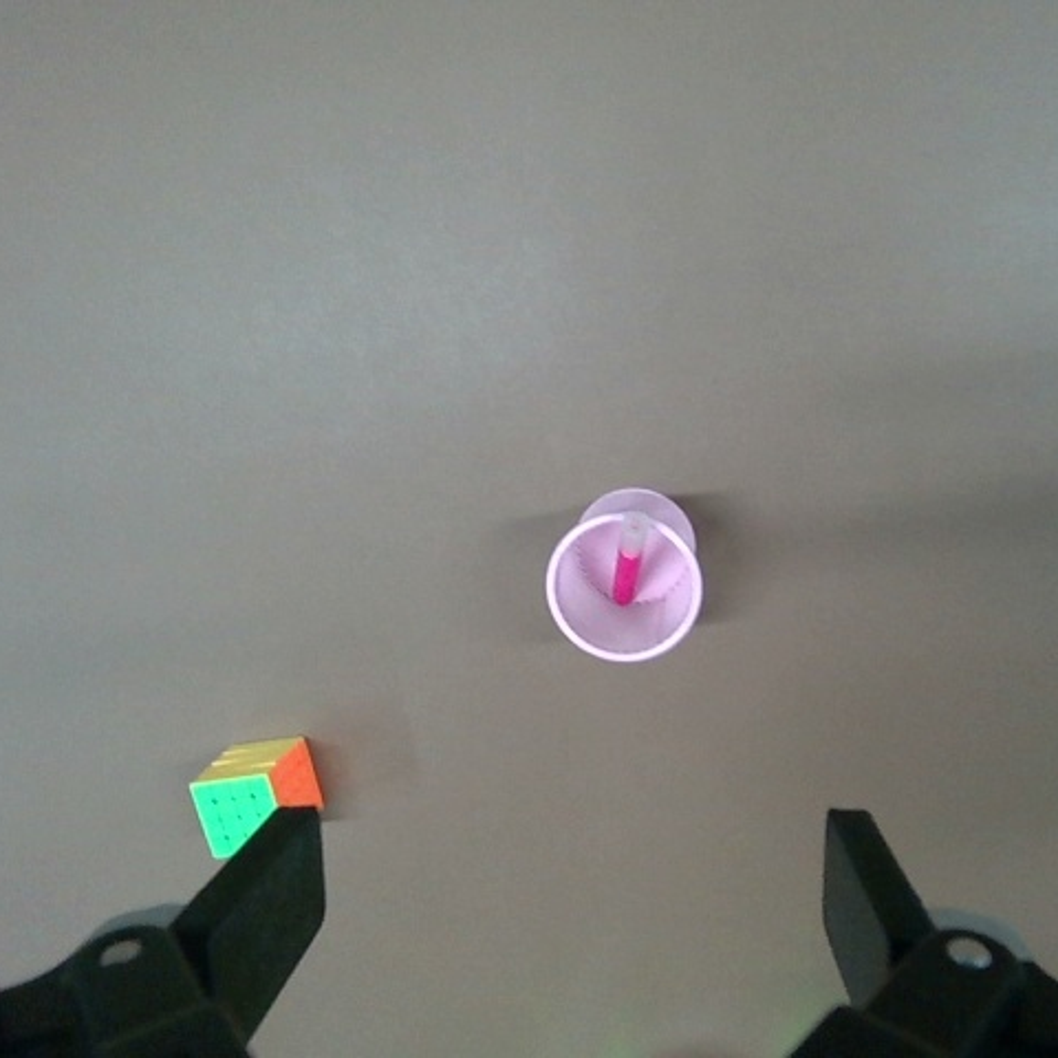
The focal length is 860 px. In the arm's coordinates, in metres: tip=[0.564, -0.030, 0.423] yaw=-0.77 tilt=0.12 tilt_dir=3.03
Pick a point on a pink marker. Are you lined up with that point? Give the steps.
Pink marker: pixel (633, 527)
Going straight down, the gripper lands at: (673, 527)
Offset right in the image ≈ -0.018 m
Offset up in the image ≈ 0.014 m
Image right, in the arm's axes = (cos(yaw), sin(yaw)) = (cos(-0.77), sin(-0.77)) = (0.718, -0.696)
Image up, in the arm's axes = (-sin(yaw), cos(yaw)) = (0.696, 0.718)
Move = offset right · image right + offset up · image up = -0.018 · (0.718, -0.696) + 0.014 · (0.696, 0.718) = (-0.003, 0.023) m
New position = tip + move = (0.564, -0.030) + (-0.003, 0.023) = (0.561, -0.007) m
Length of the move = √((-0.003)² + 0.023²) = 0.023 m
Lined up (within 0.02 m)? 0.023 ≥ 0.02, so no
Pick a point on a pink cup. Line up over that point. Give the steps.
Pink cup: pixel (644, 629)
Going straight down, the gripper lands at: (673, 527)
Offset right in the image ≈ -0.017 m
Offset up in the image ≈ -0.058 m
Image right, in the arm's axes = (cos(yaw), sin(yaw)) = (cos(-0.77), sin(-0.77)) = (0.718, -0.696)
Image up, in the arm's axes = (-sin(yaw), cos(yaw)) = (0.696, 0.718)
Move = offset right · image right + offset up · image up = -0.017 · (0.718, -0.696) + (-0.058) · (0.696, 0.718) = (-0.053, -0.030) m
New position = tip + move = (0.564, -0.030) + (-0.053, -0.030) = (0.511, -0.060) m
Length of the move = √((-0.053)² + (-0.030)²) = 0.061 m
Lined up before moving (within 0.02 m)? 0.061 ≥ 0.02, so no
